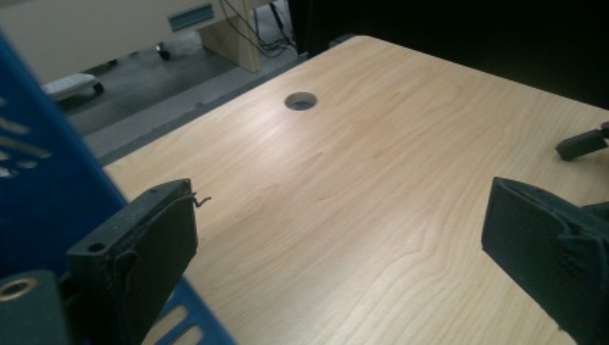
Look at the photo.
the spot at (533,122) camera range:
40.3cm
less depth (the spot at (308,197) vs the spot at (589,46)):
the spot at (308,197)
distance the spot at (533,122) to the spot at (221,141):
41.0cm
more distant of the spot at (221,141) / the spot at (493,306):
the spot at (221,141)
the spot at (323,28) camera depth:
149.3cm
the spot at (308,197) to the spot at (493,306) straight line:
19.2cm
